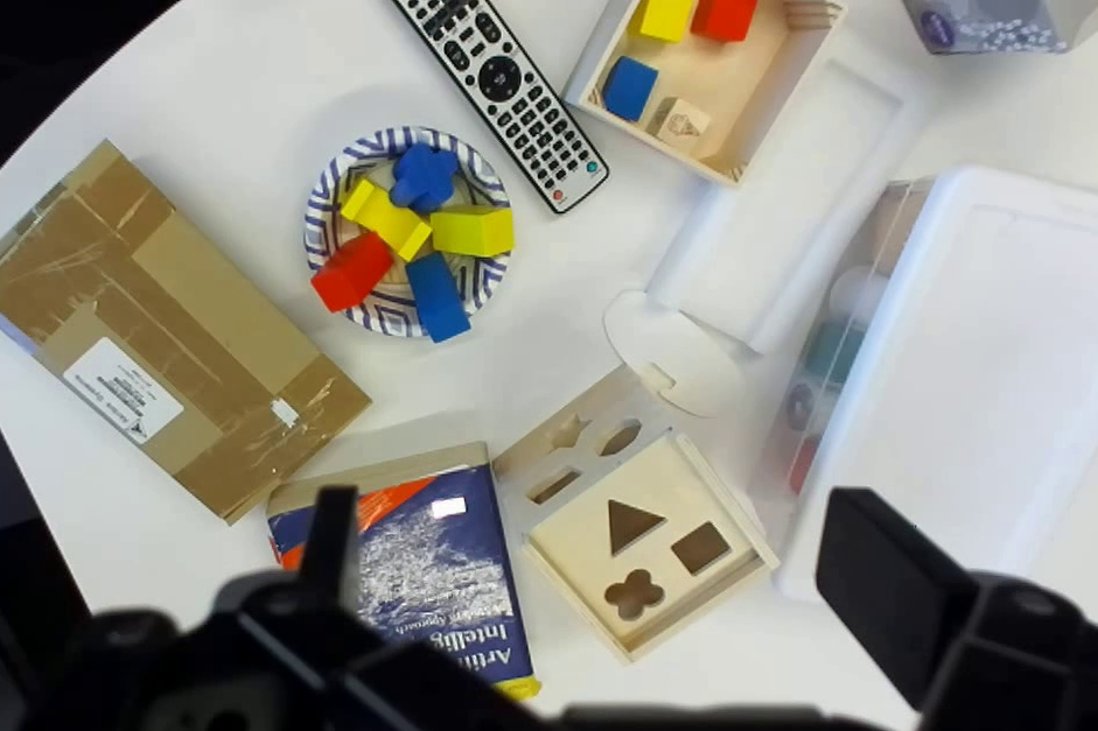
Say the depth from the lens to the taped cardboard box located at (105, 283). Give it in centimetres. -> 59.2 centimetres from the camera.
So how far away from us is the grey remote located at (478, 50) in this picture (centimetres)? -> The camera is 58.7 centimetres from the grey remote located at (478, 50).
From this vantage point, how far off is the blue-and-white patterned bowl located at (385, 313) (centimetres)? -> Its depth is about 64.7 centimetres.
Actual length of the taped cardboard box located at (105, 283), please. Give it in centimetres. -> close to 25.7 centimetres
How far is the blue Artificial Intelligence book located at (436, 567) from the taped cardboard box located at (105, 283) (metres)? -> Estimated: 0.347 metres.
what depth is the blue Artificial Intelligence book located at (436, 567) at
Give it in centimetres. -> That's 73.0 centimetres.
